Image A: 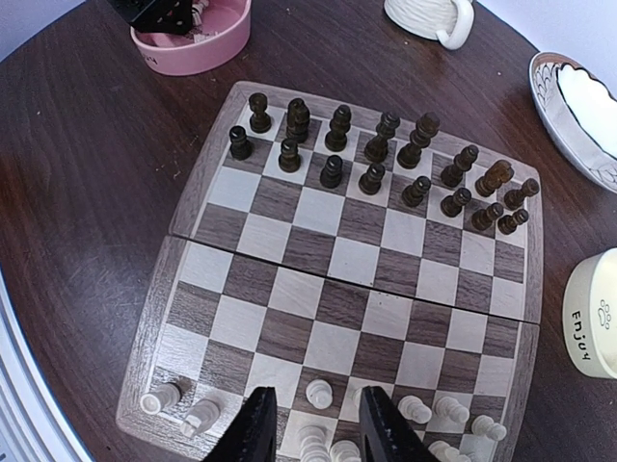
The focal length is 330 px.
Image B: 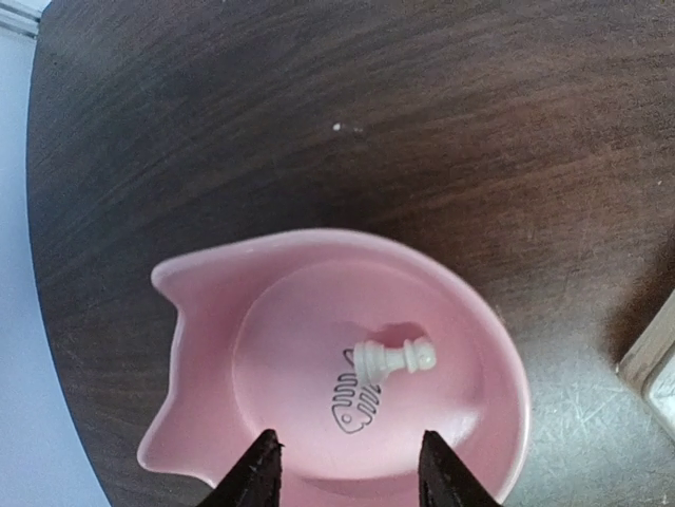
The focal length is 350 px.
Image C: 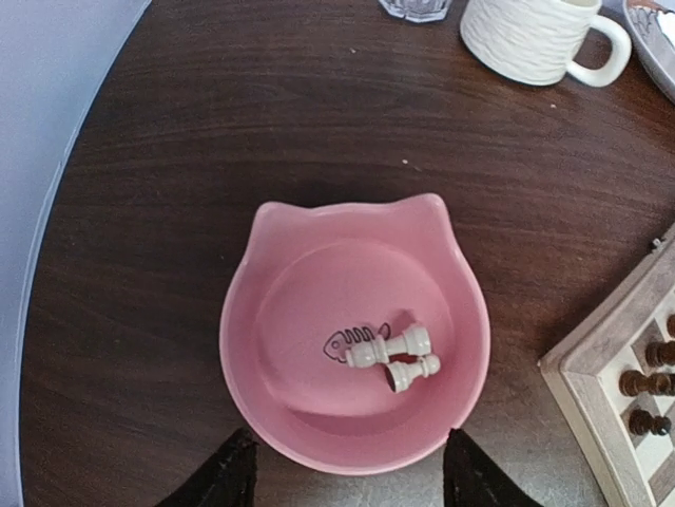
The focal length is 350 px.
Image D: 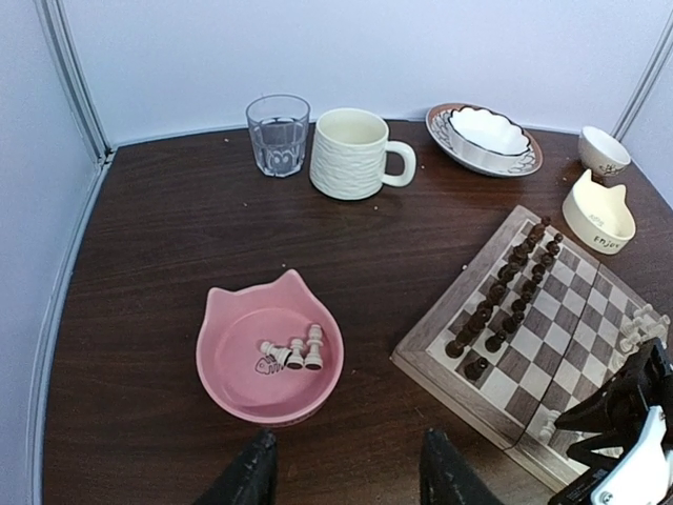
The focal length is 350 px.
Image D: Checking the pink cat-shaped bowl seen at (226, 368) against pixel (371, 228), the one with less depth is the pink cat-shaped bowl seen at (226, 368).
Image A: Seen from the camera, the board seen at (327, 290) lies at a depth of 20.7 centimeters.
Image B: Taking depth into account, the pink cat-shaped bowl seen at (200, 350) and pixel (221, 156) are 8.8 centimeters apart.
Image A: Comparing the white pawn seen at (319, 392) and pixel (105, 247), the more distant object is pixel (105, 247).
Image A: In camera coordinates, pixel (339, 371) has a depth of 19.2 centimeters.
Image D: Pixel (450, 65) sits 54.4 centimeters from the camera.
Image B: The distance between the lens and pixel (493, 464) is 9.9 centimeters.
